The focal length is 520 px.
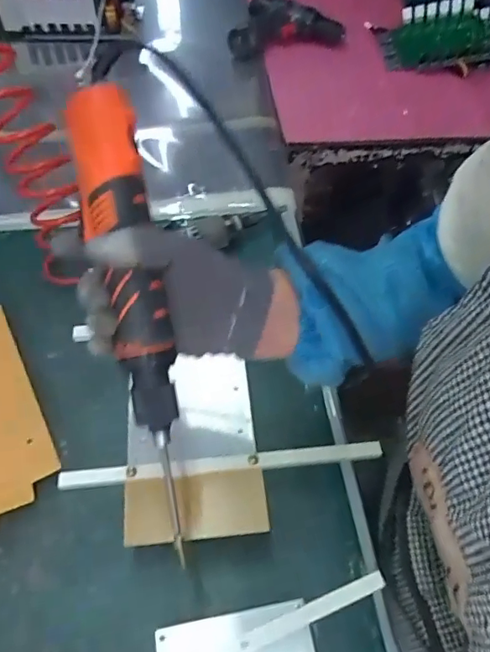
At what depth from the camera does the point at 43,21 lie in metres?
0.95

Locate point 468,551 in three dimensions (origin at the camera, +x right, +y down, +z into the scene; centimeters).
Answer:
(11.1, 11.3, 25.8)

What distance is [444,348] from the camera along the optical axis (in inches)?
12.16

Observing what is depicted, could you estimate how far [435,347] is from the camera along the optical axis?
31.8 centimetres

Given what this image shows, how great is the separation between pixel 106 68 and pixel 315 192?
501 mm

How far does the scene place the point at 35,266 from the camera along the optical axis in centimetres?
64.3

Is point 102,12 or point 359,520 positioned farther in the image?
point 102,12

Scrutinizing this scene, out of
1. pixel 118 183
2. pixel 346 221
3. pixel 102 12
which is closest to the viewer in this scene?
pixel 118 183

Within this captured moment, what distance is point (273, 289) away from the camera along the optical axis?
1.186ft

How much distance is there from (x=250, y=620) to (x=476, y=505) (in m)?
0.24

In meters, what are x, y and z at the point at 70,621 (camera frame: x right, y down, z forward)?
(-0.151, 0.256, 0.449)

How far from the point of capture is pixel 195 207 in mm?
736

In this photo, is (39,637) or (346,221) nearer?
(39,637)

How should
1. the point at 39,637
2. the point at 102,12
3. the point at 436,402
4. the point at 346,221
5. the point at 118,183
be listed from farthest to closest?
1. the point at 346,221
2. the point at 102,12
3. the point at 39,637
4. the point at 118,183
5. the point at 436,402

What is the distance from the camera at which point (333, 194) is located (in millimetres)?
1168

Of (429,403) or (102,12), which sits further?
(102,12)

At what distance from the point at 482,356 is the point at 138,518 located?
315mm

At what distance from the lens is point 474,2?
1.03m

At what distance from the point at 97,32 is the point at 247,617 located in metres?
1.03

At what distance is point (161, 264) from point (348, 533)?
319 mm

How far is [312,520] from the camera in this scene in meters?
0.49

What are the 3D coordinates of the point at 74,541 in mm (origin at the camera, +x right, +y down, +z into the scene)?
(-161, 203, 487)

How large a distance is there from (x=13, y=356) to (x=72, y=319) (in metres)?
0.07
